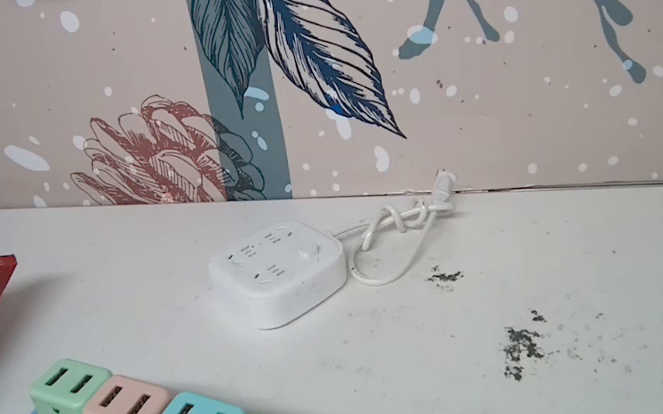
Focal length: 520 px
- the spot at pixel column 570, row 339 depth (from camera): 35.3 centimetres
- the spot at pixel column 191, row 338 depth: 41.1 centimetres
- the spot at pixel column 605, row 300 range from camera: 37.9 centimetres
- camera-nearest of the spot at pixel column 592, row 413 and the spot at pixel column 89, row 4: The spot at pixel column 592, row 413
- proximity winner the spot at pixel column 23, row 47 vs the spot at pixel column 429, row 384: The spot at pixel column 429, row 384
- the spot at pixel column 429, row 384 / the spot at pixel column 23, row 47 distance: 60.4 centimetres
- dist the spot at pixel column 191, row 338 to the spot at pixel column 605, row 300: 31.1 centimetres
